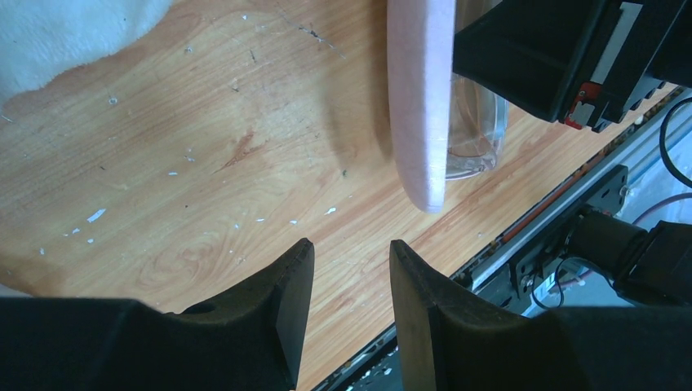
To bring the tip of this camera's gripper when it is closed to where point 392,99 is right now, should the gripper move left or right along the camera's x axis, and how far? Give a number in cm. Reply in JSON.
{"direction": "right", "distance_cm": 2.1}

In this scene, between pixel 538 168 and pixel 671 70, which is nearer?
pixel 671 70

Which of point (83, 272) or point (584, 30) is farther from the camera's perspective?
point (83, 272)

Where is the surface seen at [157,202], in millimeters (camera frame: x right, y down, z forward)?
(-97, 2, 175)

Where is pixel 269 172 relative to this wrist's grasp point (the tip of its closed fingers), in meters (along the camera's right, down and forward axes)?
(-0.046, -0.034, 0.050)

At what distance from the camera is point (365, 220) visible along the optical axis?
24.9 cm

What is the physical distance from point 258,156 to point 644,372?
0.184m

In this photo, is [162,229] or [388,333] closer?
[162,229]

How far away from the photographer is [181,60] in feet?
0.517

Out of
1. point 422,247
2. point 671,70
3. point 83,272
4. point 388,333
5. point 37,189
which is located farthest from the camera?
point 388,333

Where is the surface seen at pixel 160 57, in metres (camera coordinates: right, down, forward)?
(-0.084, -0.062, 0.153)

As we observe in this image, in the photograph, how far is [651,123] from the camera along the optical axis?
1.418 ft

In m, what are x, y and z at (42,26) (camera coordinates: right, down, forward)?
(-0.077, -0.043, 0.087)

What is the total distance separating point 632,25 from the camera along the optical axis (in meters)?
0.125

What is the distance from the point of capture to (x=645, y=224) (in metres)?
0.518

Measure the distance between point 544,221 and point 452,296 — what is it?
0.345 m

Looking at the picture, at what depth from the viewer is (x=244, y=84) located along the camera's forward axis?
175 millimetres

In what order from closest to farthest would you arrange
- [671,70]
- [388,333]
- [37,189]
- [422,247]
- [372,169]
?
[671,70], [37,189], [372,169], [422,247], [388,333]

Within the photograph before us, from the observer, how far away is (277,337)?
0.080m

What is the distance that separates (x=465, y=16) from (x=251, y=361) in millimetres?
214

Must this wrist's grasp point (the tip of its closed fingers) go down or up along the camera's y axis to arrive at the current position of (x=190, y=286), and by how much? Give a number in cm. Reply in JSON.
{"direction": "down", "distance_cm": 3.2}

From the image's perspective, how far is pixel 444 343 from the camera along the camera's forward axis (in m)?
0.061

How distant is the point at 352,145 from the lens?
22.0 cm

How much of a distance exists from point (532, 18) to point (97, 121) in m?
0.198

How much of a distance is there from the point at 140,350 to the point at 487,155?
9.36 inches

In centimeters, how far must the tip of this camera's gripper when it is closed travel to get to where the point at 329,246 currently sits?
9.4

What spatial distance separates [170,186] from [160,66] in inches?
2.23
